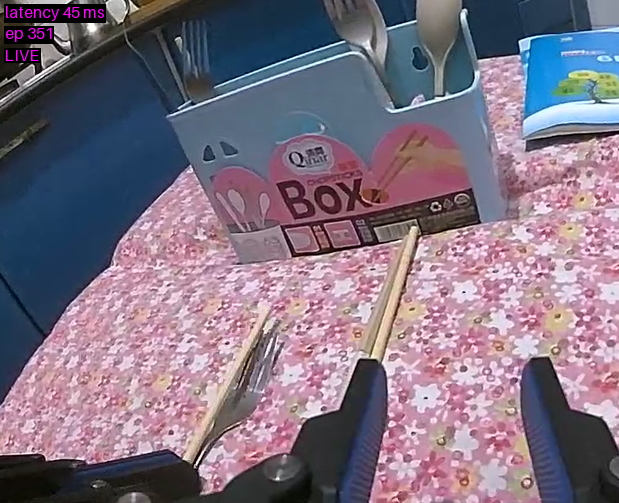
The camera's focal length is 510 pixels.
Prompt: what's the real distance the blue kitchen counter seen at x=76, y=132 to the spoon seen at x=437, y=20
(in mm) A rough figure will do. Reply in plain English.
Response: My estimate is 574 mm.

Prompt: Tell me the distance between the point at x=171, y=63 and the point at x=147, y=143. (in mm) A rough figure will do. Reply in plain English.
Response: Close to 124 mm.

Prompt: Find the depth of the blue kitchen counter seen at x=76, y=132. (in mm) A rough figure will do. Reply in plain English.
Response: The blue kitchen counter seen at x=76, y=132 sits about 664 mm away.

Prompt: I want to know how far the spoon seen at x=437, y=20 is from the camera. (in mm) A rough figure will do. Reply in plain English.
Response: 263 mm, roughly.

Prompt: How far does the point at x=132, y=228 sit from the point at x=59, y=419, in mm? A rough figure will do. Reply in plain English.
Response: 239 mm

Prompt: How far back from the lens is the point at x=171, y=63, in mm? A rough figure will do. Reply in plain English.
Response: Maybe 719 mm.

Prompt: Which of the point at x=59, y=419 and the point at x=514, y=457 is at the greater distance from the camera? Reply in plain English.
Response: The point at x=59, y=419 is further.

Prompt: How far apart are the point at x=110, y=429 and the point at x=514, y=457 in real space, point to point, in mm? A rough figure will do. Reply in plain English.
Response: Approximately 215 mm.

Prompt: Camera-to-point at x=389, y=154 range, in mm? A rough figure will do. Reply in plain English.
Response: Its depth is about 265 mm.

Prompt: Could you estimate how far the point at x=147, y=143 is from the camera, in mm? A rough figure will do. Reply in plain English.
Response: 728 mm from the camera.

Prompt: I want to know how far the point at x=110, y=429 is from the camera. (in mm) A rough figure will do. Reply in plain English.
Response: 262 mm or so.

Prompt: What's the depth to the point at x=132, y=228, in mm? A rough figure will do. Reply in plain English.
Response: That's 500 mm.

